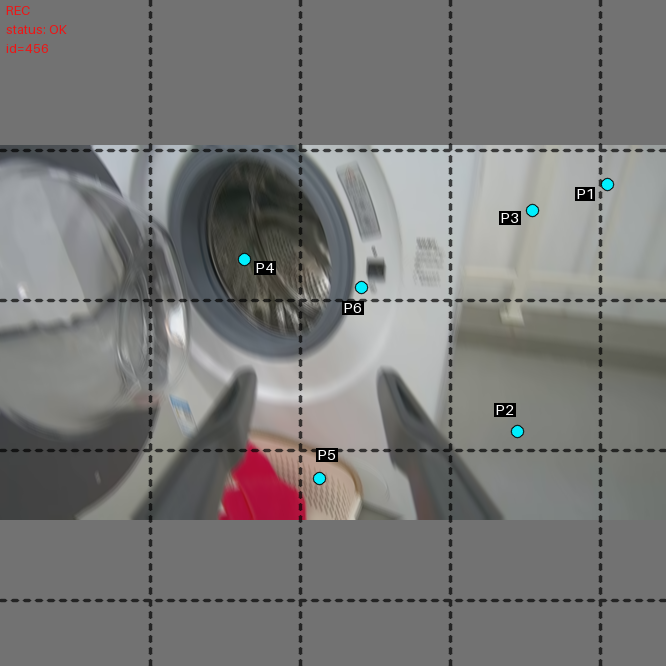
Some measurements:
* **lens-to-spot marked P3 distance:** 37 inches
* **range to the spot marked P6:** 16 inches
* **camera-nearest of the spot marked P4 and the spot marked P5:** the spot marked P5
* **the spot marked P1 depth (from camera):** 36 inches
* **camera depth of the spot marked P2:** 30 inches
